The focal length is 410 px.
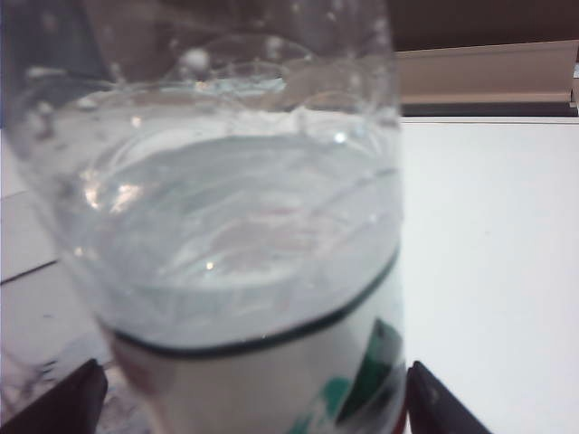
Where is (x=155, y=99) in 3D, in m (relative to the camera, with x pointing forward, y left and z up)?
(0.624, 0.211, 0.176)

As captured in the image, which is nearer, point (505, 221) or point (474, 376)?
point (474, 376)

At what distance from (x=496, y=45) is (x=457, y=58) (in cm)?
4.3

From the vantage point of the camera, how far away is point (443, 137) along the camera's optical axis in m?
0.418

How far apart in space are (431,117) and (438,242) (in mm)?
245

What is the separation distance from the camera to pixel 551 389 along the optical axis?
17.3cm

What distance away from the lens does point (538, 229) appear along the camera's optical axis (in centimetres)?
26.8

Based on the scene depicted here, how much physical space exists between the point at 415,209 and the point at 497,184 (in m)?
0.070

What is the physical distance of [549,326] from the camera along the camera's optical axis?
0.659 ft

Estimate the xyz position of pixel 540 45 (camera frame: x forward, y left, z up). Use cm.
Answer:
(46.0, -27.4, 19.0)

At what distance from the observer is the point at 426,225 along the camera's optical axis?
29.0 centimetres

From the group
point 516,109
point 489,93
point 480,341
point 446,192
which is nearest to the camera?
point 480,341

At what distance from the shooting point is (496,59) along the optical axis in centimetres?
48.5

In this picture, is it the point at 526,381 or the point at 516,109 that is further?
the point at 516,109

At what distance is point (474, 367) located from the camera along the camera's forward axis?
0.617 ft

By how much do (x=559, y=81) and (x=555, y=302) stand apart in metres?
0.363

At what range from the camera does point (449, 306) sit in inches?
8.78

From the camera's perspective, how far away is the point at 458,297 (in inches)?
8.91

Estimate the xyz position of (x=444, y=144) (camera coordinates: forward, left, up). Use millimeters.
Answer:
(404, -147, 70)

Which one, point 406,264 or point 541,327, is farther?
point 406,264

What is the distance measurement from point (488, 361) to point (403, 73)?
0.434m

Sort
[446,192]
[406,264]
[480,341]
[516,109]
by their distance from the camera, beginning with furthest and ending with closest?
[516,109] → [446,192] → [406,264] → [480,341]

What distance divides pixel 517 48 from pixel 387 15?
17.0cm
